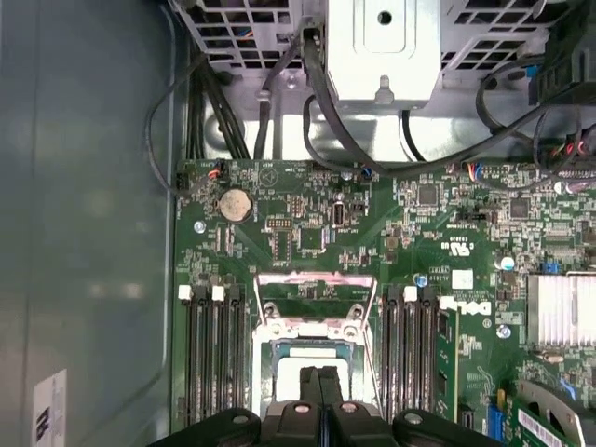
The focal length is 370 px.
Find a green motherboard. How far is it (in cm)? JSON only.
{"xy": [406, 284], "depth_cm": 23.5}
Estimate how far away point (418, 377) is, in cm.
23.0
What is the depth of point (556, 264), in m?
0.22
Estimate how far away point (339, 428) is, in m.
0.10
